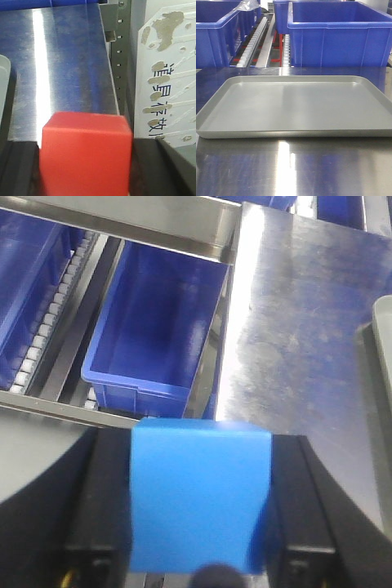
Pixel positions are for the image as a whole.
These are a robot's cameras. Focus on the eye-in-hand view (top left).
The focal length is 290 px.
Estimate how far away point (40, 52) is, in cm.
43.2
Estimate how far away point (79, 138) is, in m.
0.100
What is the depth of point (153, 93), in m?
0.969
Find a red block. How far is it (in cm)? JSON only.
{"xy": [85, 161], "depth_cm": 10.1}
